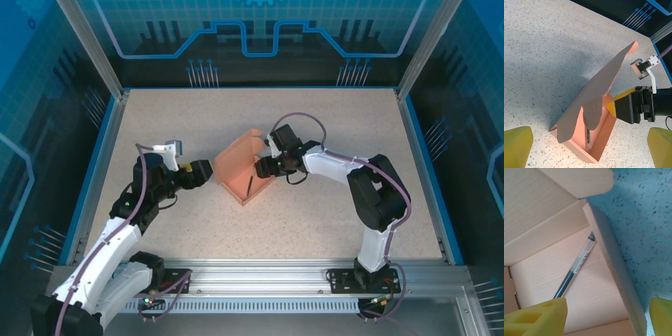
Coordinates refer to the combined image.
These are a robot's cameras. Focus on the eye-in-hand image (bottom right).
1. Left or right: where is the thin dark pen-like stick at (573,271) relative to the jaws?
left
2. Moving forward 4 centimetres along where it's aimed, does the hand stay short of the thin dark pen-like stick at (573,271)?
yes
